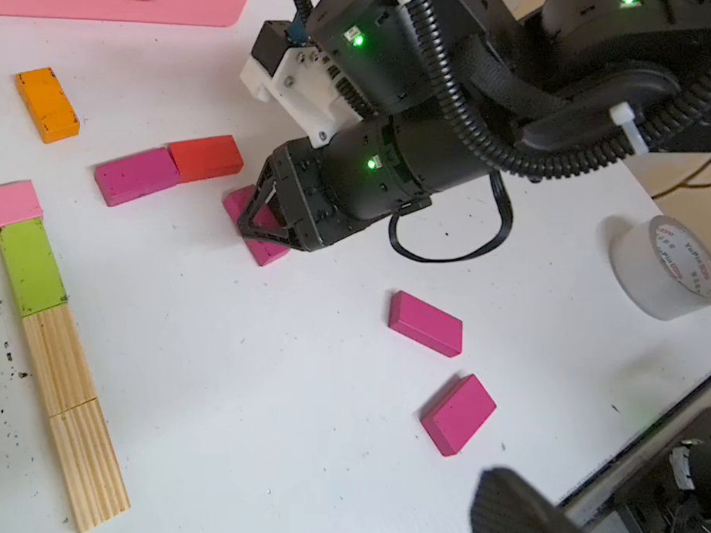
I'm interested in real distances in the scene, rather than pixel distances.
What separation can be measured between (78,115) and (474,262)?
1.241ft

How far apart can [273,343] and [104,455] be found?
0.451 ft

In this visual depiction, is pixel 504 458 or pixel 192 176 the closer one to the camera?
pixel 192 176

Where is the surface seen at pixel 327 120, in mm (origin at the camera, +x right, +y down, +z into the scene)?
(-19, -86, 321)

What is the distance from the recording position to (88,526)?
10.47 inches

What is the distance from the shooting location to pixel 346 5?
22.5 cm

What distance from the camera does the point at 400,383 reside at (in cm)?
42.9

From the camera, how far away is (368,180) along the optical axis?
0.322m

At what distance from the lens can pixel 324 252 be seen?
17.29 inches

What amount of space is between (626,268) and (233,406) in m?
0.458

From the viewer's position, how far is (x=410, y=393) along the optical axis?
431 millimetres

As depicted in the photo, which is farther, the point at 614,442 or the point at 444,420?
the point at 614,442

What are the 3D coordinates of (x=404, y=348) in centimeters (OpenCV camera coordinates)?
(3.3, 5.9, 44.5)

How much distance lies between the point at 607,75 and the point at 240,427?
0.887 ft

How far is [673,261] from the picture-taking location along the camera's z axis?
26.28 inches

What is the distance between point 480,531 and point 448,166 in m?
0.209

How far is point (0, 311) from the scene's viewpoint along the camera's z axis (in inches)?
11.22

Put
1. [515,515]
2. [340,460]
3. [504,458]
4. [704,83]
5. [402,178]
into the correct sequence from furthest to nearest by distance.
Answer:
1. [504,458]
2. [340,460]
3. [402,178]
4. [704,83]
5. [515,515]

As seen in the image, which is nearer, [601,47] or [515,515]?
[515,515]

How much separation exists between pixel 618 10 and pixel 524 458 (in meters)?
0.333

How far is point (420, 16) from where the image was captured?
212 mm

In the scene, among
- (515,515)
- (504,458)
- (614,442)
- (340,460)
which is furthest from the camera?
(614,442)

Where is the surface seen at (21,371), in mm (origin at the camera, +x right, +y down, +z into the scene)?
(-200, 61, 281)
